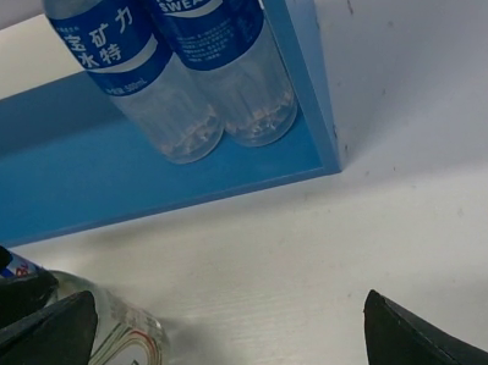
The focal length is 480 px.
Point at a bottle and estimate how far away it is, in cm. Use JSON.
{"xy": [94, 10], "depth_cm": 28.6}
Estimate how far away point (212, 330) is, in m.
0.366
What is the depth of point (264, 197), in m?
0.396
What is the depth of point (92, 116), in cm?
49.7
